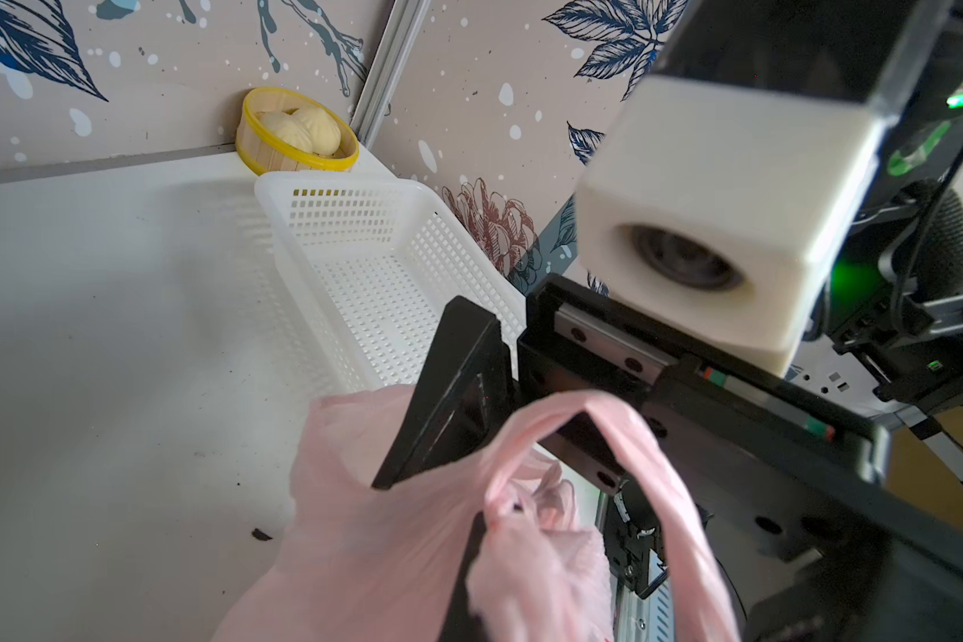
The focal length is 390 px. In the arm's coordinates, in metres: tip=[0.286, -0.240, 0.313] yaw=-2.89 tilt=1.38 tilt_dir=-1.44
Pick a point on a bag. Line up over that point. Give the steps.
Bag: pixel (545, 608)
Where the gripper would land: (491, 526)
Gap right in the image ≈ -0.002 m
Gap up in the image ≈ -0.021 m
Image right, in the arm's axes = (cos(yaw), sin(yaw)) = (cos(-2.89), sin(-2.89)) = (-0.969, -0.249)
Image up, in the arm's axes = (-sin(yaw), cos(yaw)) = (0.249, -0.969)
Move = gap right × image right + gap up × image up = -0.002 × (-0.969, -0.249) + (-0.021) × (0.249, -0.969) = (-0.003, 0.021) m
Target = tip + move = (0.286, -0.240) + (-0.003, 0.021) = (0.283, -0.219) m
Length of the move = √((-0.003)² + 0.021²) = 0.021 m
Lined up already (within 0.02 m)? 0.021 ≥ 0.02, so no
